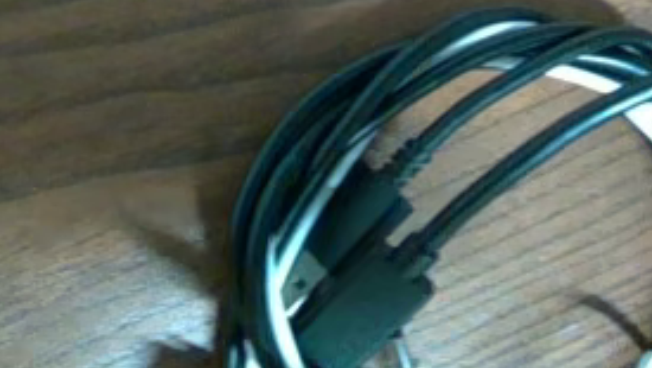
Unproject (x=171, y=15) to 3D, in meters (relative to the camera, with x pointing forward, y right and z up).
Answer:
(0.156, -0.032, 0.035)

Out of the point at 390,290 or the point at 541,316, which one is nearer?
the point at 390,290

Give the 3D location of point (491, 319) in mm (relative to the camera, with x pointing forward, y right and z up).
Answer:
(177, 37, -30)

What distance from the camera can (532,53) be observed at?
6.39 inches

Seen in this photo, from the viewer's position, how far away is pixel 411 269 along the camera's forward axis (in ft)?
0.47

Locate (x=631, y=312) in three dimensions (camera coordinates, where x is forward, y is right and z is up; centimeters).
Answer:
(18.6, 7.2, -3.0)

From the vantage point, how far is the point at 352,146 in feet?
0.51

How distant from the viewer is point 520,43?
160mm

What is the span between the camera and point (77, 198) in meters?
0.15

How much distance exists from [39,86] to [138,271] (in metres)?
0.04

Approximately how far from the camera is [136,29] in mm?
154

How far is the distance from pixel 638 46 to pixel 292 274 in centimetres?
8.9

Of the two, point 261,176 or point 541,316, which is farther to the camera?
point 541,316

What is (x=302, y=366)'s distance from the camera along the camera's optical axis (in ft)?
0.48

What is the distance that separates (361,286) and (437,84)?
4.4 cm

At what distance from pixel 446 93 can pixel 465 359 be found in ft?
0.20

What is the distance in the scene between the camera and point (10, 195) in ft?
0.49

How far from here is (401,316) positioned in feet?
0.47
